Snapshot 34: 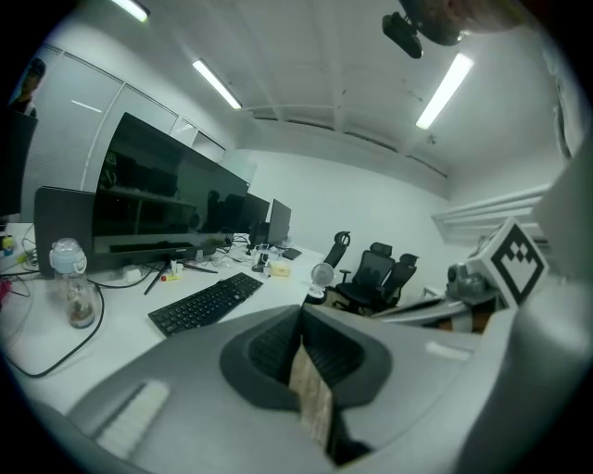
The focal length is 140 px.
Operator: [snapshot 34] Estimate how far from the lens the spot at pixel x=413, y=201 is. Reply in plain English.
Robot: Close to 2.39 m.
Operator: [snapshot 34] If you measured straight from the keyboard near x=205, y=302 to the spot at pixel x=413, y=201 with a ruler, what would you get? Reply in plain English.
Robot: Just about 3.47 m.
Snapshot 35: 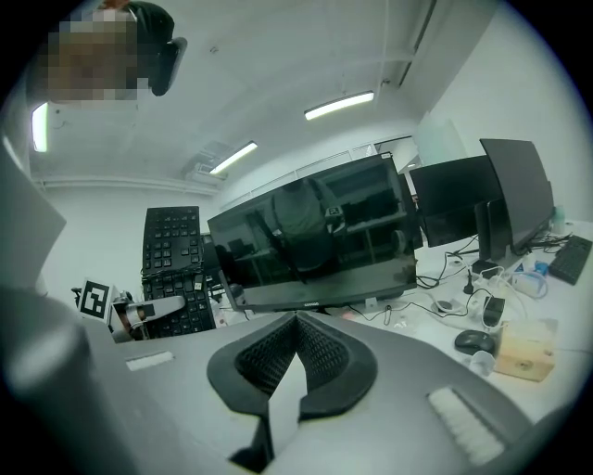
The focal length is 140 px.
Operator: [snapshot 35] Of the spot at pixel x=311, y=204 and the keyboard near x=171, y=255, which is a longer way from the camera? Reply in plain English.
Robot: the spot at pixel x=311, y=204
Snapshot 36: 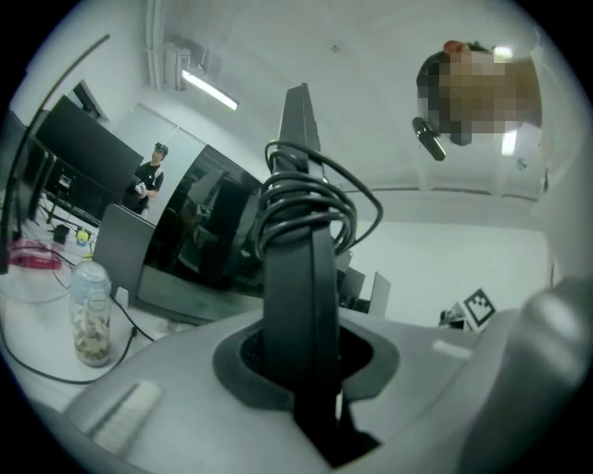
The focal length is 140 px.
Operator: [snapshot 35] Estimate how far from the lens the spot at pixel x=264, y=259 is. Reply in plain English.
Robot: It's roughly 0.42 m from the lens.
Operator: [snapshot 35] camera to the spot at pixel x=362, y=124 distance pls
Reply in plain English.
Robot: Close to 2.22 m.
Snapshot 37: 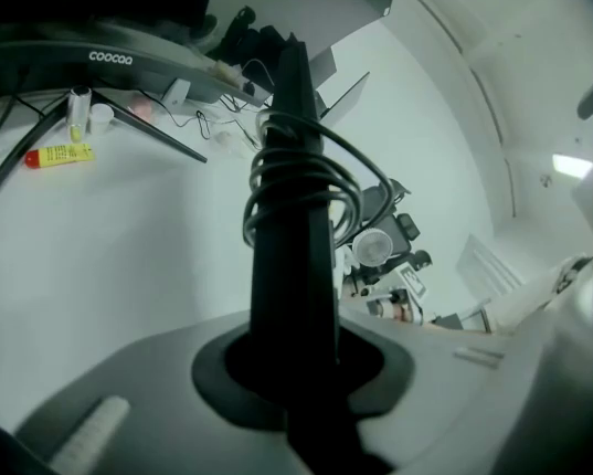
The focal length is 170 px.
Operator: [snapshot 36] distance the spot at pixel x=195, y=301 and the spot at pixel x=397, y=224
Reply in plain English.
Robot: Roughly 3.19 m in a straight line.
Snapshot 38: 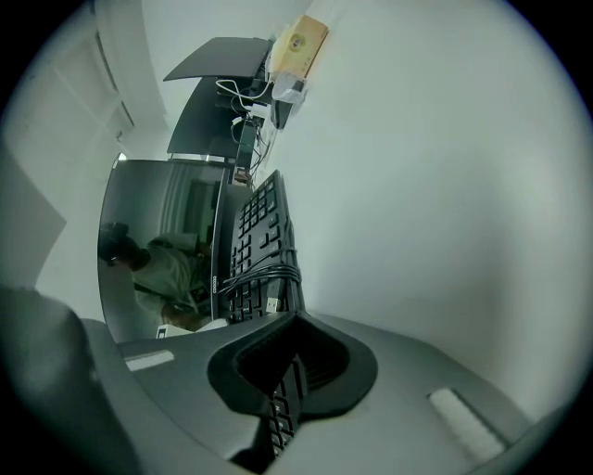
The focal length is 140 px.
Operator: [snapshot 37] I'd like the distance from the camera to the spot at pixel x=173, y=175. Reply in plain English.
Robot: Estimated at 0.19 m.
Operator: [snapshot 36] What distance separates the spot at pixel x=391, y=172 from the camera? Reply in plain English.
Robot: About 2.73 m.
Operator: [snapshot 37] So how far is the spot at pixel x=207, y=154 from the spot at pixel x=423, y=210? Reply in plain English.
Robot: They're about 2.79 m apart.
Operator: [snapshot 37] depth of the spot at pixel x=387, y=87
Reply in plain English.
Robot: The camera is 1.52 m from the spot at pixel x=387, y=87.
